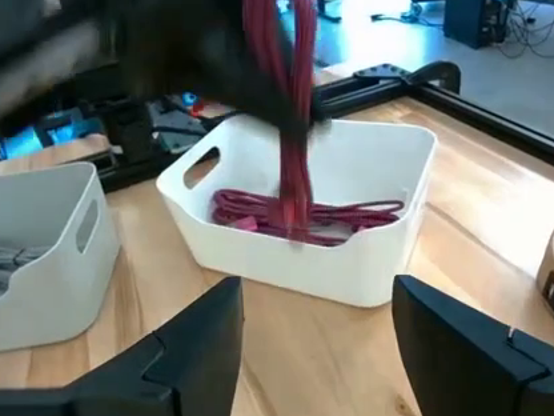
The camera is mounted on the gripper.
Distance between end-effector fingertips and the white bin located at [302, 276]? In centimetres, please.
Around 20.9 centimetres to the white bin located at [302, 276].

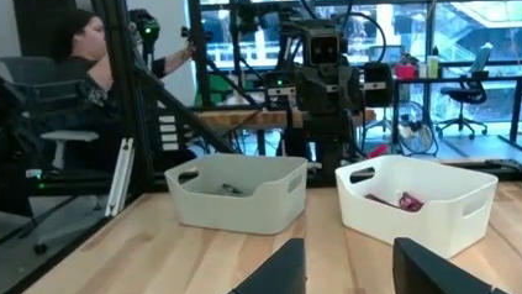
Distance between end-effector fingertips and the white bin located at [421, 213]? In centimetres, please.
Around 37.6 centimetres to the white bin located at [421, 213].

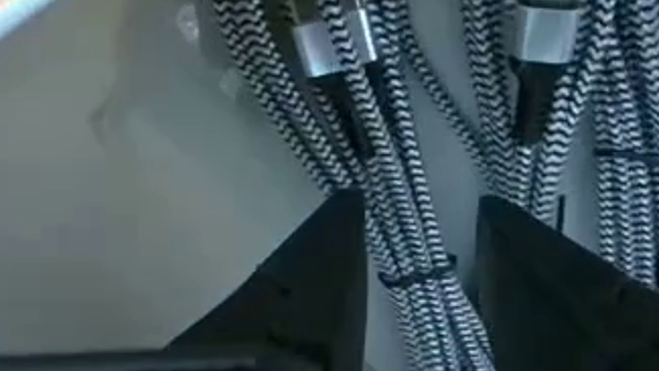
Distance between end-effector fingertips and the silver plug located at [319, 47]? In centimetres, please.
Around 3.7 centimetres to the silver plug located at [319, 47].

